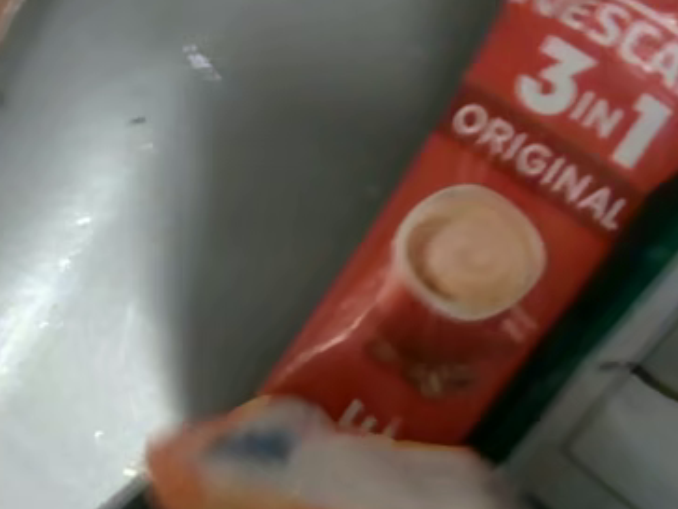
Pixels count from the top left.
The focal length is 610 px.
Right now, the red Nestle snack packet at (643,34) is 3.1 inches from the gripper tips.
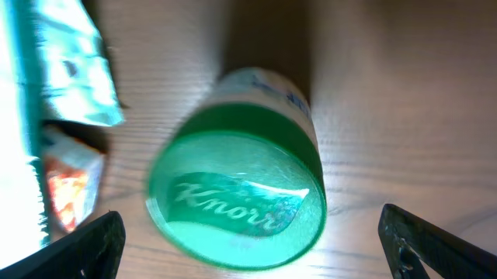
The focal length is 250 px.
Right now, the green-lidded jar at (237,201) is 0.6 inches from the gripper tips.
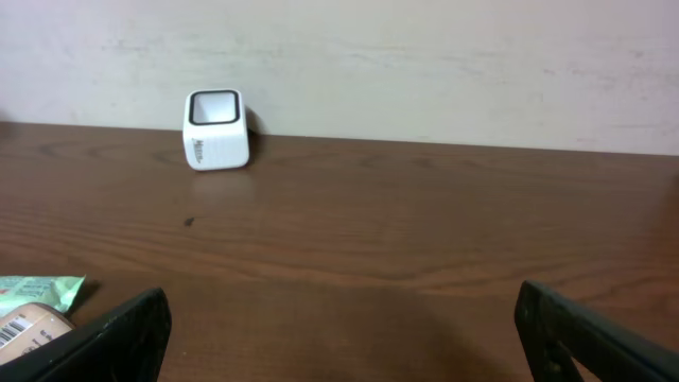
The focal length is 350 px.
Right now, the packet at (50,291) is 11.6 inches from the gripper tips.
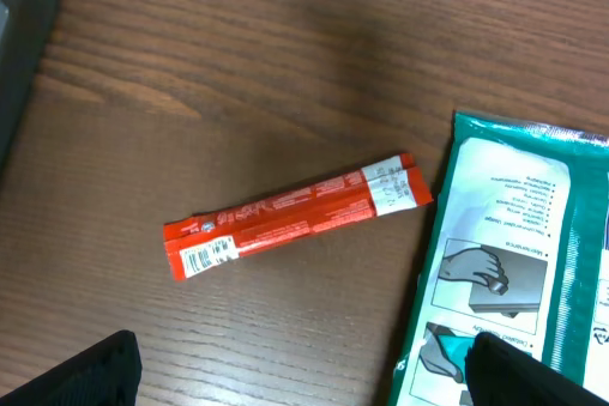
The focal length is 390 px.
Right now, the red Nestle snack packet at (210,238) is 5.7 inches from the gripper tips.
